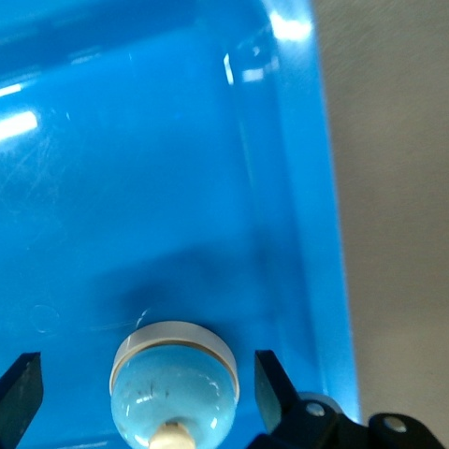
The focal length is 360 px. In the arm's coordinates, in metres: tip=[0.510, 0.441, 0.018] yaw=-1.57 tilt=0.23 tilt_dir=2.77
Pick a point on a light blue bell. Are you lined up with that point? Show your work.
Light blue bell: at (173, 383)
Going straight down, the gripper lands at: (147, 357)
Offset right in the image ≈ 0.012 m
Offset up in the image ≈ -0.004 m
Image right, in the arm's axes = (cos(yaw), sin(yaw)) = (cos(-1.57), sin(-1.57)) = (0.001, -1.000)
Image up, in the arm's axes = (-sin(yaw), cos(yaw)) = (1.000, 0.001)
Move = offset right * image right + offset up * image up = 0.012 * (0.001, -1.000) + (-0.004) * (1.000, 0.001) = (-0.004, -0.012) m
Target = tip + move = (0.510, 0.441) + (-0.004, -0.012) = (0.506, 0.429) m
Length of the move = sqrt((-0.004)^2 + (-0.012)^2) = 0.013 m
Lined up (within 0.02 m)? 0.013 < 0.02, so yes
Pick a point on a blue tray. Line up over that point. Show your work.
Blue tray: at (296, 187)
Going straight down, the gripper lands at: (147, 357)
Offset right in the image ≈ 0.055 m
Offset up in the image ≈ 0.081 m
Image right, in the arm's axes = (cos(yaw), sin(yaw)) = (cos(-1.57), sin(-1.57)) = (0.001, -1.000)
Image up, in the arm's axes = (-sin(yaw), cos(yaw)) = (1.000, 0.001)
Move = offset right * image right + offset up * image up = 0.055 * (0.001, -1.000) + 0.081 * (1.000, 0.001) = (0.081, -0.055) m
Target = tip + move = (0.510, 0.441) + (0.081, -0.055) = (0.591, 0.386) m
Length of the move = sqrt(0.081^2 + (-0.055)^2) = 0.098 m
Lined up to begin with (within 0.02 m)? 0.098 >= 0.02, so no
